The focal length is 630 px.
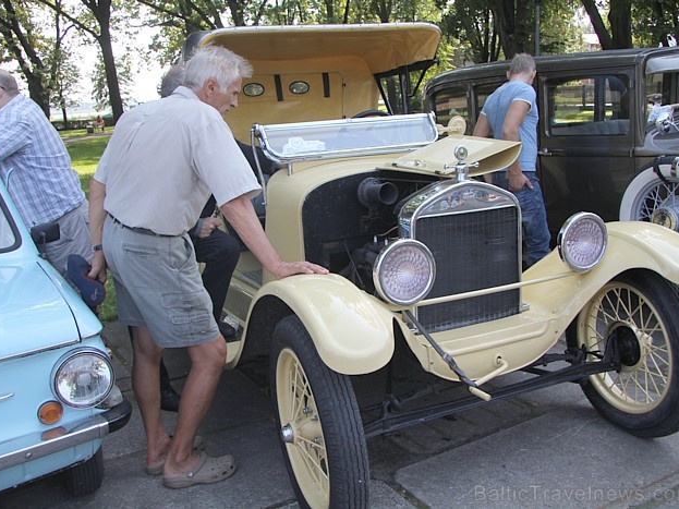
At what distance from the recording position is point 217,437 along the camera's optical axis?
3478mm

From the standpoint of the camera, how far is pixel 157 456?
3141 mm

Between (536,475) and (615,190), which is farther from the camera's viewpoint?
(615,190)

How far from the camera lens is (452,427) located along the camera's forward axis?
3442 mm

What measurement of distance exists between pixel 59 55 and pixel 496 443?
25.2 meters

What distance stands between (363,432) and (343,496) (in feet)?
0.81

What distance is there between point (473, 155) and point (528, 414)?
1526 millimetres

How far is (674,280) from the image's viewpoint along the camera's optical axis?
2.88 m

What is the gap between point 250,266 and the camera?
411 centimetres

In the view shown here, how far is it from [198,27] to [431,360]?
18440 millimetres

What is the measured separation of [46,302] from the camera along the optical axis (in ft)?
8.93

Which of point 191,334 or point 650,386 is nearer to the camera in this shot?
point 191,334

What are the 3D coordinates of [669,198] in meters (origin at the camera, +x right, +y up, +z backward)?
(2.43, 0.41, -4.68)

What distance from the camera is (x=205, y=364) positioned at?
2.98 meters

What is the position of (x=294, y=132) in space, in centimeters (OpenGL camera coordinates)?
(-27, 73, -381)

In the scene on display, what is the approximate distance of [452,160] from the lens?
2.97 m

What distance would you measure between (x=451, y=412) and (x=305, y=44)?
322 centimetres

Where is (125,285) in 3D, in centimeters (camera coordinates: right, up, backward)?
(-96, -14, -285)

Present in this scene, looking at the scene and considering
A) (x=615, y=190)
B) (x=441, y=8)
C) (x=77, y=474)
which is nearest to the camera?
(x=77, y=474)

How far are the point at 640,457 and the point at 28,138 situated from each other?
3708 mm

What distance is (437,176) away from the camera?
2949 mm

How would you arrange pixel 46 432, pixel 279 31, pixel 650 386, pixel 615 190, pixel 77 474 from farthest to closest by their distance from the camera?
pixel 615 190
pixel 279 31
pixel 650 386
pixel 77 474
pixel 46 432

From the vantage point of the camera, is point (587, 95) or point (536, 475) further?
point (587, 95)
